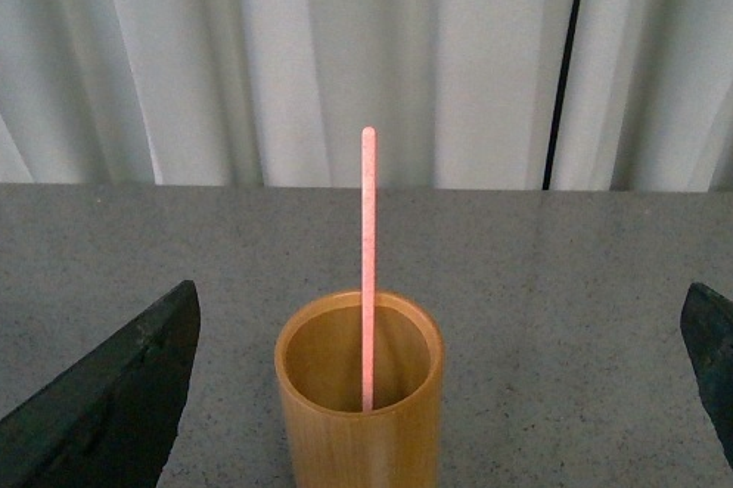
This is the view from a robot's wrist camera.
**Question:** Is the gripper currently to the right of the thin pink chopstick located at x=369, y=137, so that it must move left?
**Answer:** Yes

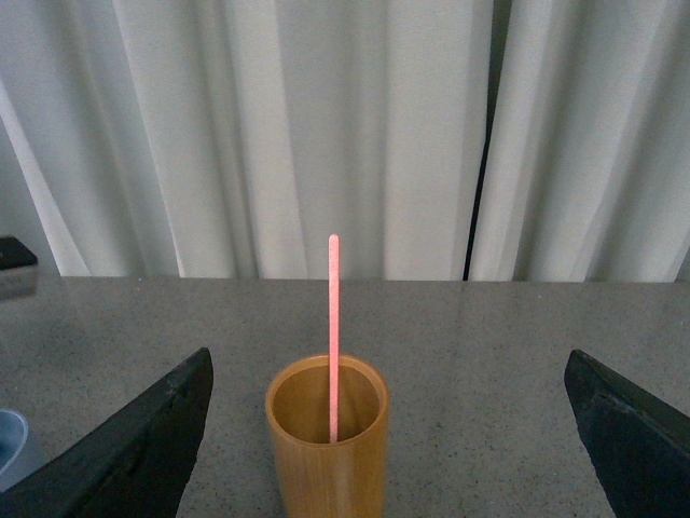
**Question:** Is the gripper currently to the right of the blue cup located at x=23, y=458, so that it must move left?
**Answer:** Yes

